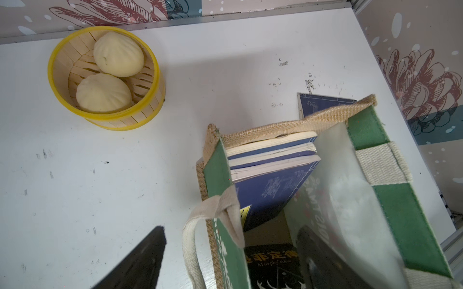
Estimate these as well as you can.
Nudging the navy blue paperback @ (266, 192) sideways with fingers on its right side in the camera's view: away from the gripper or toward the gripper? Toward the gripper
To slide the yellow steamer basket @ (71, 63) away from the centre of the photo, which side of it should I push, right or left? Right
Scanning this image right to left, as in Arabic, would you reach the yellow steamer basket @ (71, 63) before or after the centre? After
